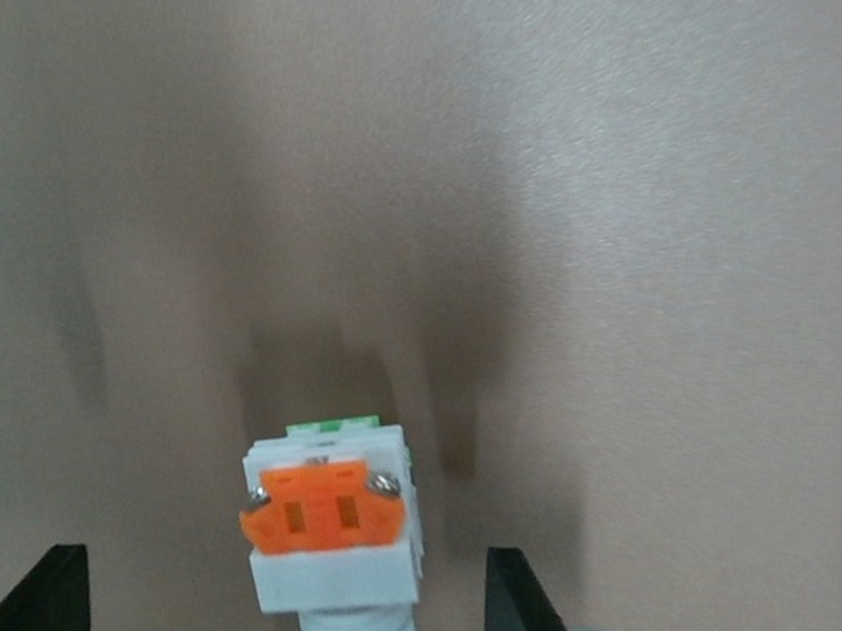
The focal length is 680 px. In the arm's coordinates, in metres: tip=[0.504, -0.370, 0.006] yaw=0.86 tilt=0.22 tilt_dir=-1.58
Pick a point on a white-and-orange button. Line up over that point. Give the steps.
White-and-orange button: pixel (331, 536)
Where the gripper would land: (297, 544)
Error right in the picture ≈ 0.015 m
Error up in the picture ≈ 0.024 m
Picture right, in the arm's axes = (cos(yaw), sin(yaw)) = (cos(0.86), sin(0.86)) = (0.652, 0.758)
Picture up, in the arm's axes = (-sin(yaw), cos(yaw)) = (-0.758, 0.652)
Move = error right * picture right + error up * picture up = 0.015 * (0.652, 0.758) + 0.024 * (-0.758, 0.652) = (-0.008, 0.027) m
Goal = tip + move = (0.504, -0.370) + (-0.008, 0.027) = (0.496, -0.343) m
Length of the move = sqrt((-0.008)^2 + 0.027^2) = 0.028 m
Lined up before the move (within 0.02 m)? 0.028 >= 0.02, so no
